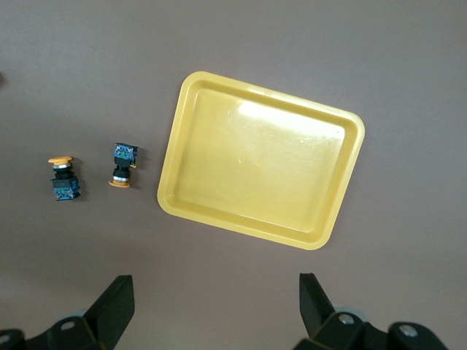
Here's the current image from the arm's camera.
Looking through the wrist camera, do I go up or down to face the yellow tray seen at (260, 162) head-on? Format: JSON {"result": "up"}
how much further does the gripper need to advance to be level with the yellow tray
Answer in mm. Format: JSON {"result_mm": 377}
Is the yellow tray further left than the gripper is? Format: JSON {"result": false}
